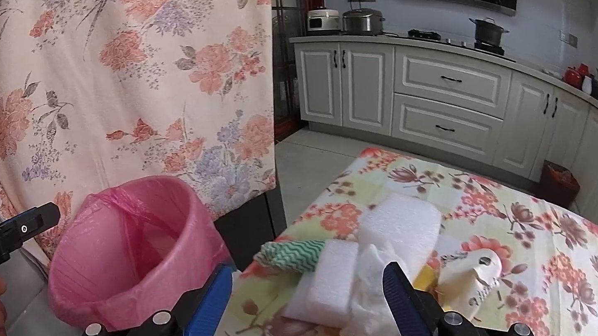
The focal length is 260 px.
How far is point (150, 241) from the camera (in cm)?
38.3
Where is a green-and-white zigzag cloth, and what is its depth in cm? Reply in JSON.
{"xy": [293, 257], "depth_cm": 24.7}
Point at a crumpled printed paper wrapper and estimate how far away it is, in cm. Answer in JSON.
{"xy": [476, 270], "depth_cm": 19.3}
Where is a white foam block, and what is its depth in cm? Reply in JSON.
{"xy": [329, 290], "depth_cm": 16.6}
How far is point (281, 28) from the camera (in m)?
1.746
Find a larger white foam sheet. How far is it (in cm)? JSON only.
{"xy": [404, 224], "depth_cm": 20.7}
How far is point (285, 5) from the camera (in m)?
1.653
